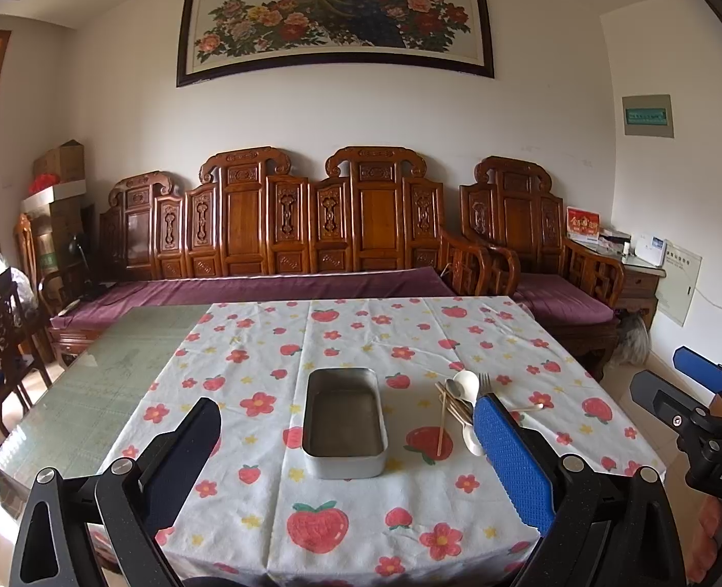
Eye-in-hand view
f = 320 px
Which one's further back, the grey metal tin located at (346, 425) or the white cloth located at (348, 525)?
grey metal tin

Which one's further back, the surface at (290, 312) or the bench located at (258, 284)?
bench located at (258, 284)

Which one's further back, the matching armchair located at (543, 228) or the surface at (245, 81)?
matching armchair located at (543, 228)

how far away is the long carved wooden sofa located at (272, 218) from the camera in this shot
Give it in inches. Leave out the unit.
62

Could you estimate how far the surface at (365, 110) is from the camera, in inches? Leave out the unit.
58

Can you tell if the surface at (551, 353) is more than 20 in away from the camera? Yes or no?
Yes.

